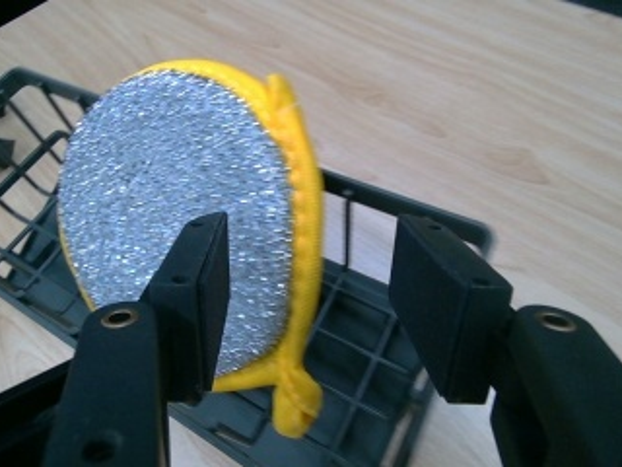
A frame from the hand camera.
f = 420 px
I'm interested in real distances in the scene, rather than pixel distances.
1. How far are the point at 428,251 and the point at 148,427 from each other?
6 cm
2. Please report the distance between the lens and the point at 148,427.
5 cm
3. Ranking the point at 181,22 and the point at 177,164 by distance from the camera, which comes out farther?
the point at 181,22
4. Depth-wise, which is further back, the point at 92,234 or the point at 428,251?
the point at 92,234
